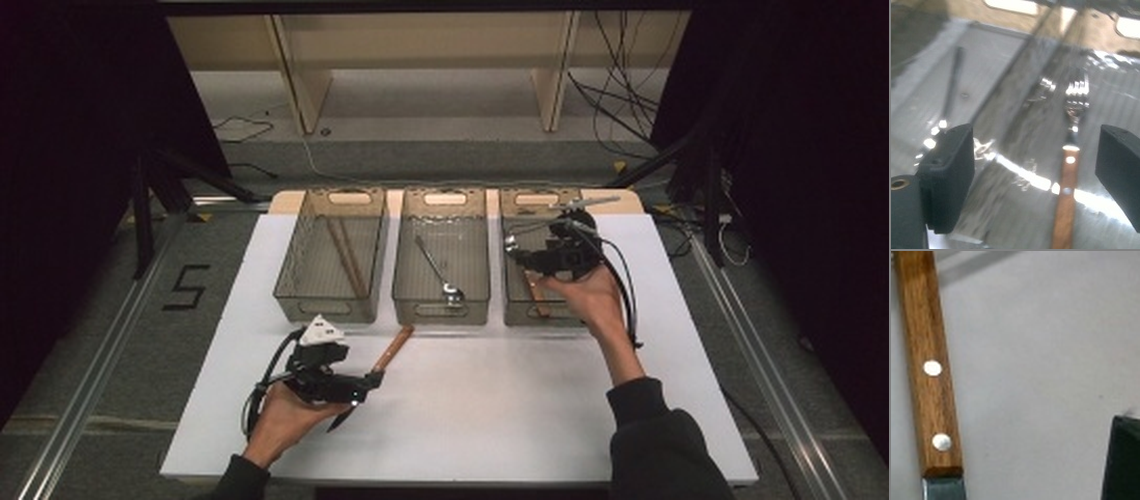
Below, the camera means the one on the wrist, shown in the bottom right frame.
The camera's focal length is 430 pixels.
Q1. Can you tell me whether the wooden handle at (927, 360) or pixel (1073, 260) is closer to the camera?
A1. The wooden handle at (927, 360).

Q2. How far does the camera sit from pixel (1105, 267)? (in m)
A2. 0.219 metres.

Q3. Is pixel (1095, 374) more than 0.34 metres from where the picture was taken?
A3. Nope.

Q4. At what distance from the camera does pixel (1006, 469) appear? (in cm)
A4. 14.5 centimetres.

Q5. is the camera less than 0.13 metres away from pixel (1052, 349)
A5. Nope.

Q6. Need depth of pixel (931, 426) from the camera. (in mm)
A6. 133 millimetres.

